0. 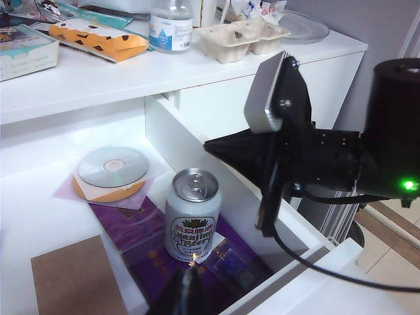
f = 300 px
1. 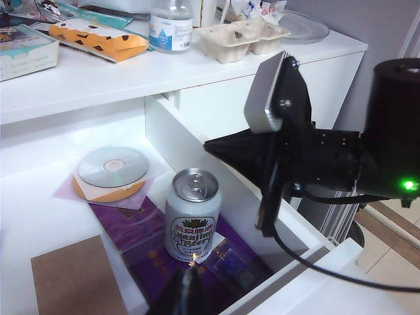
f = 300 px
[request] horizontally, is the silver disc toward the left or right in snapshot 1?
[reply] left
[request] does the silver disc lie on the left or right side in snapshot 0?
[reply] left
